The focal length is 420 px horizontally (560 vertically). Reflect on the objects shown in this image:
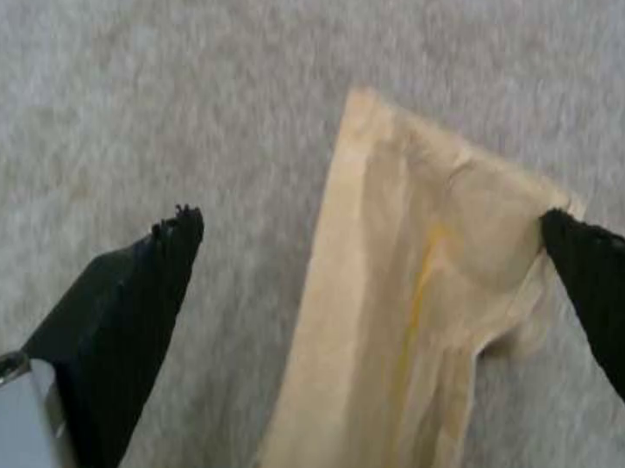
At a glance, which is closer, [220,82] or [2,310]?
[2,310]

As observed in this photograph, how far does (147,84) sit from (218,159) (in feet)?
0.156

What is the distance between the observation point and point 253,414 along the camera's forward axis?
148 mm

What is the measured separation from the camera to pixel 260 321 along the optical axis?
6.30 inches

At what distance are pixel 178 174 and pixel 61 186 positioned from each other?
0.150 feet

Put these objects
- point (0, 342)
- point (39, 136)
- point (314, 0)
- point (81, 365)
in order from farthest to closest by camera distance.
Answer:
point (314, 0), point (39, 136), point (0, 342), point (81, 365)

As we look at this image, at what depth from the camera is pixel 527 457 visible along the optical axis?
0.150m

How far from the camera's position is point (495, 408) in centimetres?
15.5

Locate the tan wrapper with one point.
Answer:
(408,294)

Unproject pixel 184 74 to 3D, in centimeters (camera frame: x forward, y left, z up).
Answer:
(20.4, 6.1, 5.7)

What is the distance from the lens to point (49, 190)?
6.97 inches

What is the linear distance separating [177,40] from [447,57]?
14.0 cm

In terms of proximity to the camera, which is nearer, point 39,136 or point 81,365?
point 81,365

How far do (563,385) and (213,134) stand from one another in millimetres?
166

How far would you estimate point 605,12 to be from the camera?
0.243 meters

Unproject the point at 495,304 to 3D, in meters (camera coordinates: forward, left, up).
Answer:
(0.152, -0.068, -0.020)

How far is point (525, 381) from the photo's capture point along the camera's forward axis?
158 mm

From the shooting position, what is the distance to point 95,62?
0.669 ft
